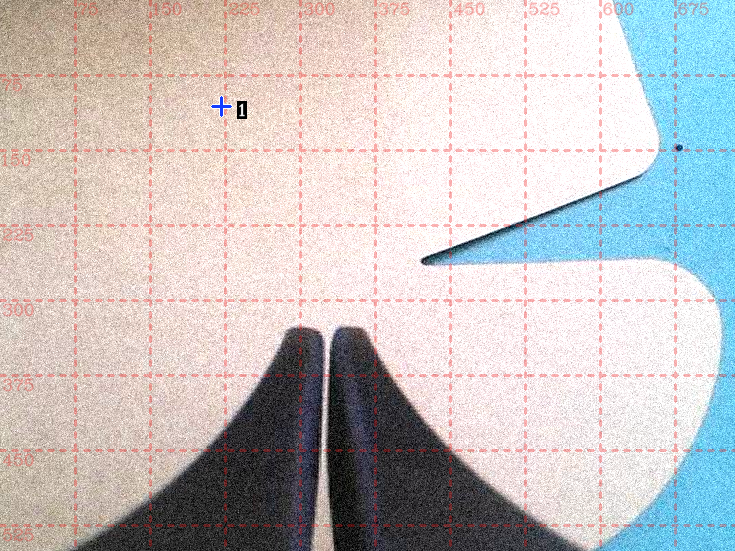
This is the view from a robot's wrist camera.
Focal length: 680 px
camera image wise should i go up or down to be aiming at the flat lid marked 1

Up.

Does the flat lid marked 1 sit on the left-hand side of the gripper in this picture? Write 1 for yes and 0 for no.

1

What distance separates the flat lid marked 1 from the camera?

26.5 centimeters.

